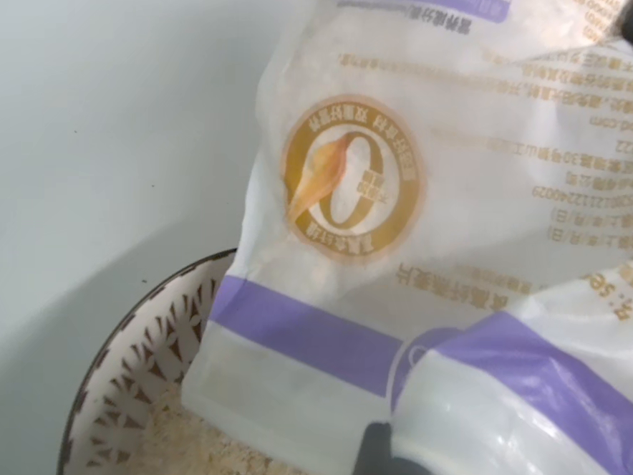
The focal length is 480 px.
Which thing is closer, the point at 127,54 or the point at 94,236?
the point at 94,236

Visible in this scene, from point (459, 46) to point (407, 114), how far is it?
0.069 feet

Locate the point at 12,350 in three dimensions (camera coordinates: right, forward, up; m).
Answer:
(-0.107, 0.198, -0.036)

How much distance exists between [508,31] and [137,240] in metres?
0.176

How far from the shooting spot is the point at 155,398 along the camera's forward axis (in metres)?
0.175

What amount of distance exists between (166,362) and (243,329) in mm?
50

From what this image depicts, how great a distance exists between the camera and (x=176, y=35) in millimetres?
276

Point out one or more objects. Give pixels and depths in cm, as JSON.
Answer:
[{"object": "breakfast bowl", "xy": [126, 397], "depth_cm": 16.3}]

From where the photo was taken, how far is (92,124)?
24.0 cm

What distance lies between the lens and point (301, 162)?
13.5 centimetres

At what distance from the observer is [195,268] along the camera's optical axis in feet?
0.551

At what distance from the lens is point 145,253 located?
22.5 centimetres

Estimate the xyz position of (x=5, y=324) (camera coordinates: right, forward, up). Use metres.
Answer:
(-0.111, 0.200, -0.028)

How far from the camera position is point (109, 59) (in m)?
0.256

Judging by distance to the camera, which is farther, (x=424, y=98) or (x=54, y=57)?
(x=54, y=57)

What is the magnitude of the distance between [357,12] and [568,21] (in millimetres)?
57

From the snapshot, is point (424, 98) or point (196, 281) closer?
point (424, 98)

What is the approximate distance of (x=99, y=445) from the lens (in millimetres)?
154
